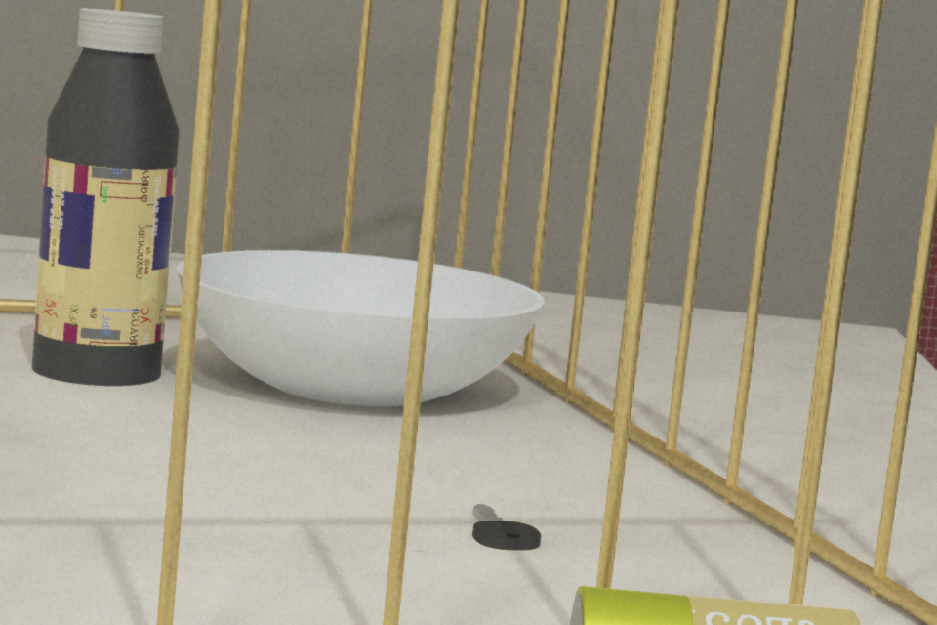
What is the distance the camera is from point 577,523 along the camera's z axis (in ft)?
2.016

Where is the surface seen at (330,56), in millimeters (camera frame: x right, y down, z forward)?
(-70, -131, 1030)

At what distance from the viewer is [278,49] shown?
1.030 metres

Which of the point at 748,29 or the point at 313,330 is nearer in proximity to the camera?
the point at 313,330

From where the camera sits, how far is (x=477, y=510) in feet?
1.996

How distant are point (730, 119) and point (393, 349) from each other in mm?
376

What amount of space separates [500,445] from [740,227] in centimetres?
36.9

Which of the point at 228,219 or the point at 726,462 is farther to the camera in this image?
the point at 228,219

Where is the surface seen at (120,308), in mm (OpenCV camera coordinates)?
(-126, -2, 729)

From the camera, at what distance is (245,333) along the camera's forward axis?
716 mm

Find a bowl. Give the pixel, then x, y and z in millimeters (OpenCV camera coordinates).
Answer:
(355, 341), at (-39, 10, 703)

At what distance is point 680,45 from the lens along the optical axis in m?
1.023

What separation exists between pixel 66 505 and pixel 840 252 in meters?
0.235

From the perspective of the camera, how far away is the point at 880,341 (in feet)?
3.281

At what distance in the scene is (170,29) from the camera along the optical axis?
1031 millimetres

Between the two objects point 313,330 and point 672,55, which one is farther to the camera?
point 313,330

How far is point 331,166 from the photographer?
103.9 centimetres

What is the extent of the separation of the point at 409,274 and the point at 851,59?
31.1 cm
